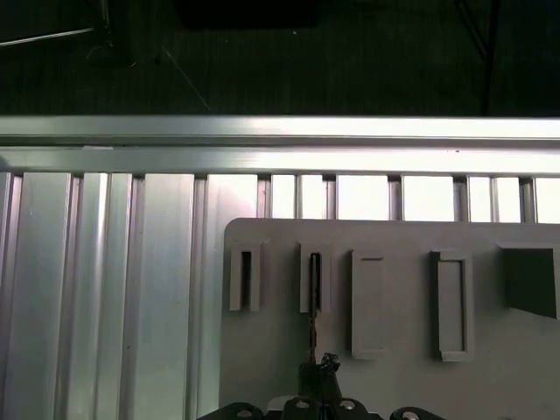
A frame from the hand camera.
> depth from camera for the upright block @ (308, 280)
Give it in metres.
About 0.182 m
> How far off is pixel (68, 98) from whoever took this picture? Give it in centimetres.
About 106.4 cm
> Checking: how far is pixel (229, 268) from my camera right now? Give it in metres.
About 0.203 m
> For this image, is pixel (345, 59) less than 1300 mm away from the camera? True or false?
True
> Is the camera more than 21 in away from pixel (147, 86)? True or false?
True
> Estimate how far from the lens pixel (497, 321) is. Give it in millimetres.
About 197 mm
